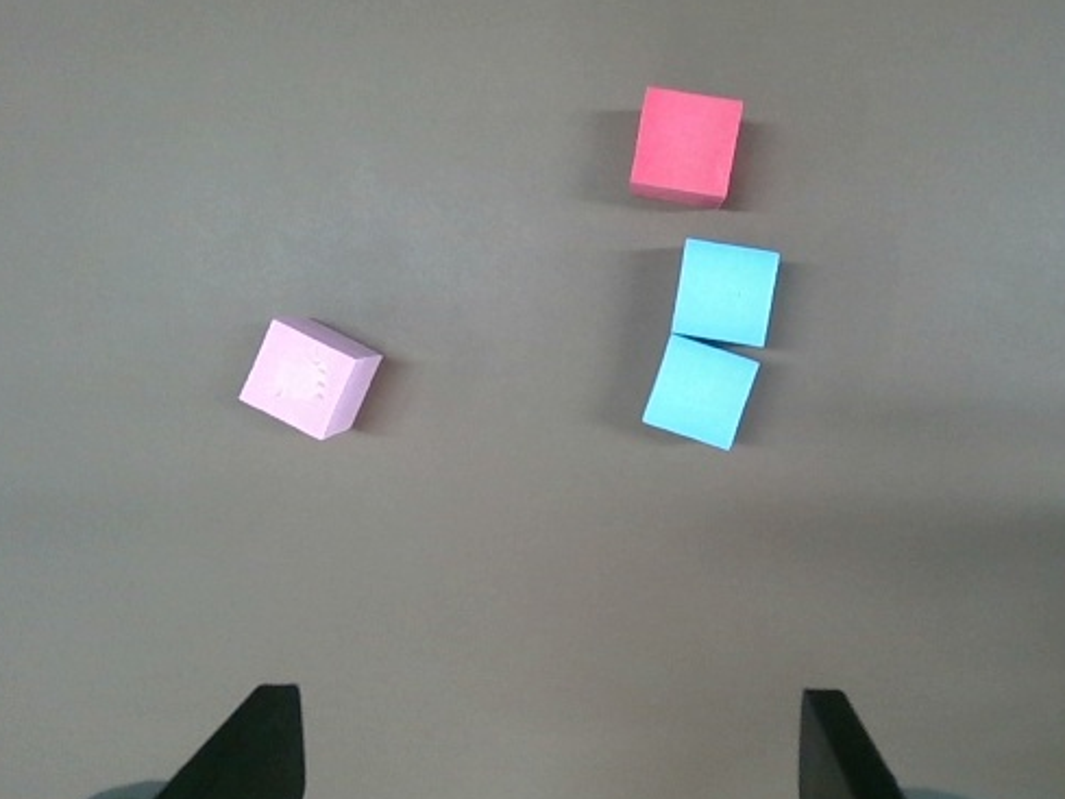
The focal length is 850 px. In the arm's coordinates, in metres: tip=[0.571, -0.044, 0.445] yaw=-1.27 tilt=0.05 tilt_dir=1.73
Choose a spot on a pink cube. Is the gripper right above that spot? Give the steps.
Pink cube: pixel (308, 377)
Going straight down, the gripper lands at: (620, 453)
Gap right in the picture ≈ -0.203 m
Gap up in the picture ≈ 0.061 m
Picture right, in the arm's axes = (cos(yaw), sin(yaw)) = (cos(-1.27), sin(-1.27)) = (0.296, -0.955)
Picture up, in the arm's axes = (-sin(yaw), cos(yaw)) = (0.955, 0.296)
Move = gap right × picture right + gap up × picture up = -0.203 × (0.296, -0.955) + 0.061 × (0.955, 0.296) = (-0.002, 0.212) m
Goal = tip + move = (0.571, -0.044) + (-0.002, 0.212) = (0.569, 0.168) m
Length of the move = √((-0.002)² + 0.212²) = 0.212 m
Lined up (within 0.02 m)? 0.212 ≥ 0.02, so no
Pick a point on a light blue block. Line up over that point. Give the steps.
Light blue block: pixel (700, 392)
Going straight down, the gripper lands at: (620, 453)
Gap right in the picture ≈ 0.054 m
Gap up in the picture ≈ 0.046 m
Picture right, in the arm's axes = (cos(yaw), sin(yaw)) = (cos(-1.27), sin(-1.27)) = (0.296, -0.955)
Picture up, in the arm's axes = (-sin(yaw), cos(yaw)) = (0.955, 0.296)
Move = gap right × picture right + gap up × picture up = 0.054 × (0.296, -0.955) + 0.046 × (0.955, 0.296) = (0.060, -0.038) m
Goal = tip + move = (0.571, -0.044) + (0.060, -0.038) = (0.631, -0.082) m
Length of the move = √(0.060² + (-0.038)²) = 0.071 m
Lined up before moving (within 0.02 m)? 0.071 ≥ 0.02, so no
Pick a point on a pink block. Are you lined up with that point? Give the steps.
Pink block: pixel (687, 142)
Going straight down, the gripper lands at: (620, 453)
Gap right in the picture ≈ 0.048 m
Gap up in the picture ≈ 0.203 m
Picture right, in the arm's axes = (cos(yaw), sin(yaw)) = (cos(-1.27), sin(-1.27)) = (0.296, -0.955)
Picture up, in the arm's axes = (-sin(yaw), cos(yaw)) = (0.955, 0.296)
Move = gap right × picture right + gap up × picture up = 0.048 × (0.296, -0.955) + 0.203 × (0.955, 0.296) = (0.208, 0.014) m
Goal = tip + move = (0.571, -0.044) + (0.208, 0.014) = (0.779, -0.030) m
Length of the move = √(0.208² + 0.014²) = 0.208 m
Lined up (within 0.02 m)? 0.208 ≥ 0.02, so no
